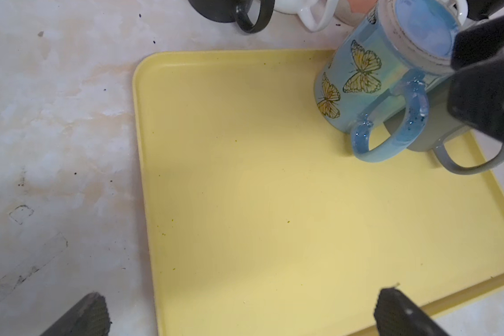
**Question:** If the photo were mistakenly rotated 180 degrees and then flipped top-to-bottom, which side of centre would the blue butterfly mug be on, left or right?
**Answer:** left

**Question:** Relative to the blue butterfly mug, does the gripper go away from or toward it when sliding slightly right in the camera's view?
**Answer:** toward

